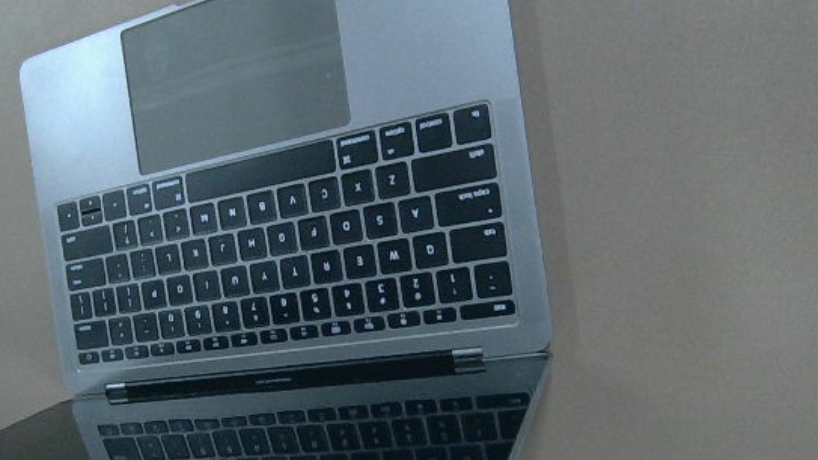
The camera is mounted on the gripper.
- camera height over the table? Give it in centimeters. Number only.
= 34.2
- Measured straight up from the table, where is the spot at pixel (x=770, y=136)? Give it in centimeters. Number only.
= 0.0
